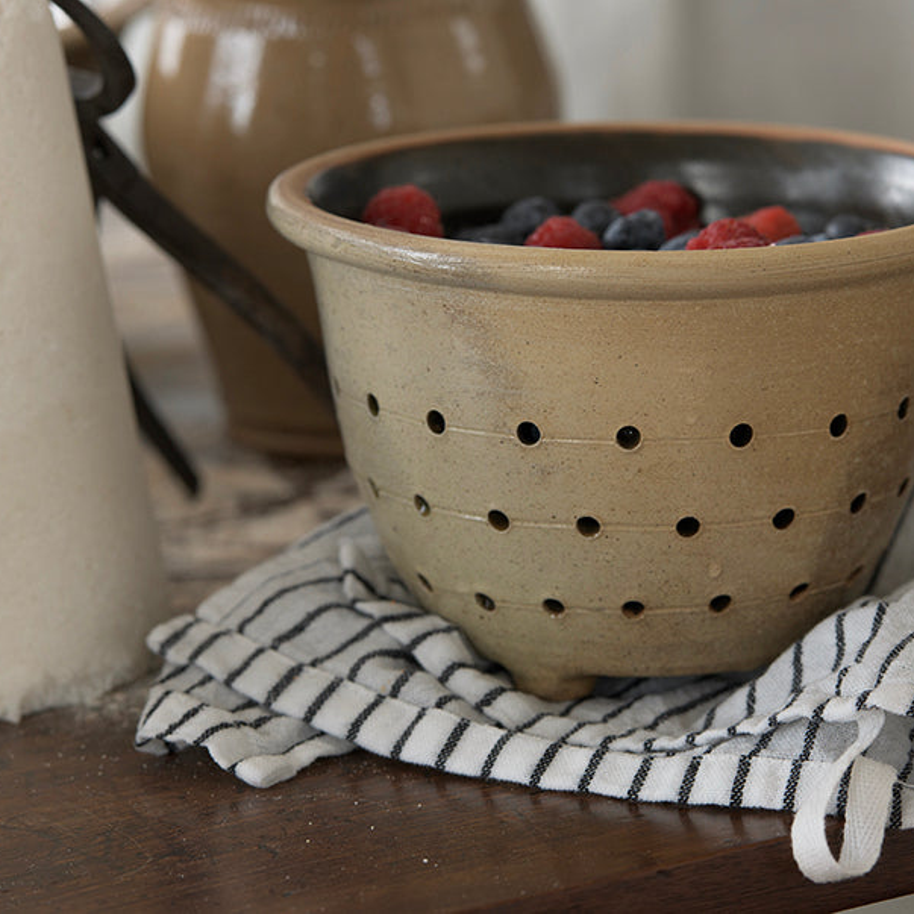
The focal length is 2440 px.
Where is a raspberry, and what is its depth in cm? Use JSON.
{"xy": [664, 203], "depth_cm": 64.2}
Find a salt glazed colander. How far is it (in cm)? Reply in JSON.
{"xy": [637, 384], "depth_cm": 54.9}
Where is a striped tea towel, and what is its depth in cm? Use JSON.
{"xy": [672, 731], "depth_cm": 58.6}
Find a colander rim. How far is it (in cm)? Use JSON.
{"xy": [640, 264], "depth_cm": 53.3}
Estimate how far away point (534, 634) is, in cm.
59.1
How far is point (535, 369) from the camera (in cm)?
55.2
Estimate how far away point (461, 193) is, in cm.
66.2
